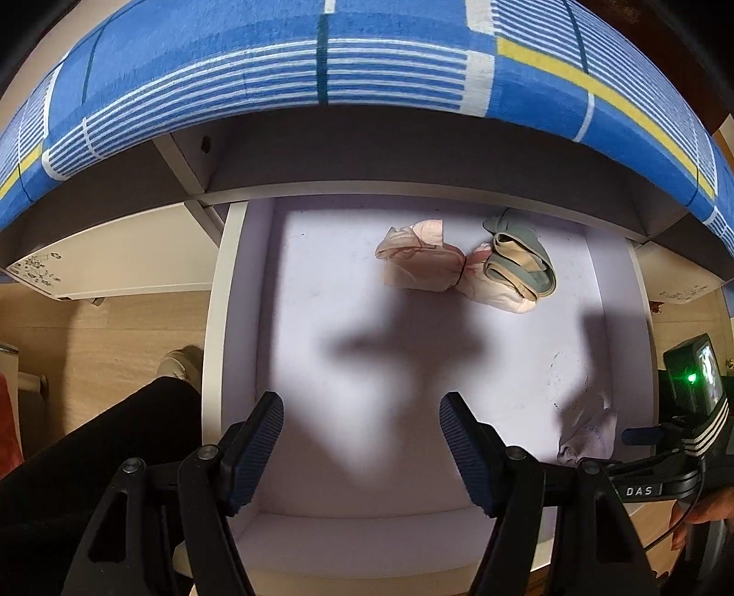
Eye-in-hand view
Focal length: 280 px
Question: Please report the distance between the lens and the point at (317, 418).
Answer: Roughly 25.9 cm.

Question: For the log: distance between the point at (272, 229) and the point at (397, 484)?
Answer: 30.8 cm or so.

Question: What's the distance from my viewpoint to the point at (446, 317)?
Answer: 28.4 cm or so.

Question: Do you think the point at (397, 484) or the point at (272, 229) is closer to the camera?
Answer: Pretty sure it's the point at (397, 484).

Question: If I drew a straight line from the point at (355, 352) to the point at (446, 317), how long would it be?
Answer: Just about 10.1 cm.

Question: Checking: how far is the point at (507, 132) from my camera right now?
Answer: Roughly 21.3 cm.

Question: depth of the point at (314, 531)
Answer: 20.4 cm from the camera.

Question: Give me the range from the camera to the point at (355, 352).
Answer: About 27.5 cm.

